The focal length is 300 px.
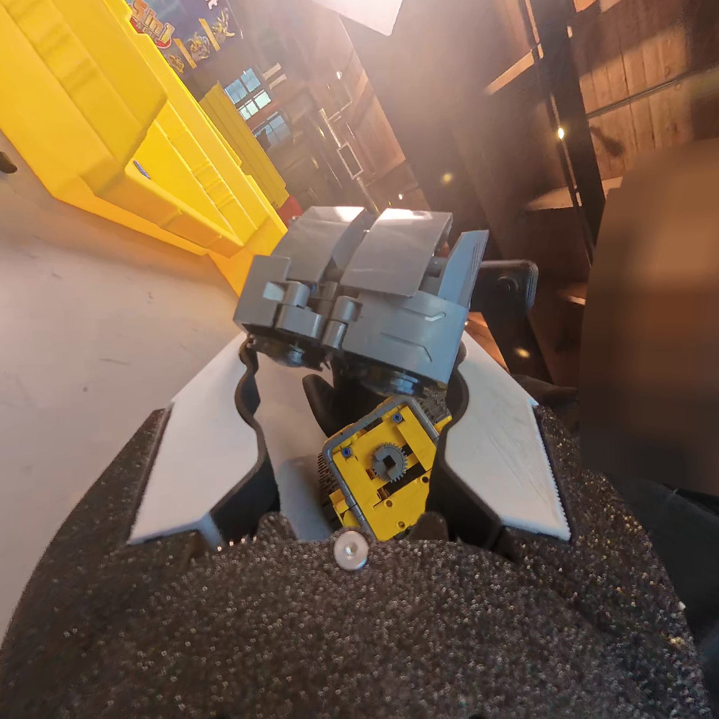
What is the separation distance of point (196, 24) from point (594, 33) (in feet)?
10.917

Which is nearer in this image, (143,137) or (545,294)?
(143,137)

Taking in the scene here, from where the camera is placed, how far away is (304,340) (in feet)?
0.350

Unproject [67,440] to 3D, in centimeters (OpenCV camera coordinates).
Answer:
(-11.5, 3.2, 11.9)

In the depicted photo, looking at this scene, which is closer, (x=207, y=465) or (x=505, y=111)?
(x=207, y=465)

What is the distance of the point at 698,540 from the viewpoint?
22.1 cm

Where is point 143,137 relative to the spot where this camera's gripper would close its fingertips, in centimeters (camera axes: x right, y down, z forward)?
(-13.2, -12.1, 3.1)

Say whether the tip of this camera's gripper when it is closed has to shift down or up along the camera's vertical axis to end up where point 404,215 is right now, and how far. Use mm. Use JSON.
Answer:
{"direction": "up", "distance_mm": 35}

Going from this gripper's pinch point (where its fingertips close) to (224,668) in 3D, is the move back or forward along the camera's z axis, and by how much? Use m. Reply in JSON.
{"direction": "back", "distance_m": 0.113}

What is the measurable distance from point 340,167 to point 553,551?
5874 mm

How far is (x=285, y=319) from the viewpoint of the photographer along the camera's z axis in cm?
9.8

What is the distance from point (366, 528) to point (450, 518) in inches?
6.81

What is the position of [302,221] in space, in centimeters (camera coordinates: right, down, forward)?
(-2.2, -5.2, 11.4)

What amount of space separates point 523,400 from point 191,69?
0.705 meters

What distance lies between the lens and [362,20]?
1.502 feet

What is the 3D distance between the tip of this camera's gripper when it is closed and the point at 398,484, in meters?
0.141

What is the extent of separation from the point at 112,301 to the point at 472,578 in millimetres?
234

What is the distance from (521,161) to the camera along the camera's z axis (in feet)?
11.247

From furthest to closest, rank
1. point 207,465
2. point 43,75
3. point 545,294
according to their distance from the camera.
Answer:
point 545,294 > point 43,75 > point 207,465

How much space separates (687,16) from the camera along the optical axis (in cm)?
181.0

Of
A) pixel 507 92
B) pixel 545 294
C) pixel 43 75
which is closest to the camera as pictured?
pixel 43 75

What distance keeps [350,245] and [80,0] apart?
23.5 cm

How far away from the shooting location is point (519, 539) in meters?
0.058

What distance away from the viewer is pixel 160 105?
7.07 inches

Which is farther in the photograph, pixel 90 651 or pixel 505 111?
pixel 505 111

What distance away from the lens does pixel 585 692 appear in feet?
0.126

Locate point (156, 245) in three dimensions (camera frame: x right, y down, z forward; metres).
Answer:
(-0.195, -0.110, 0.291)
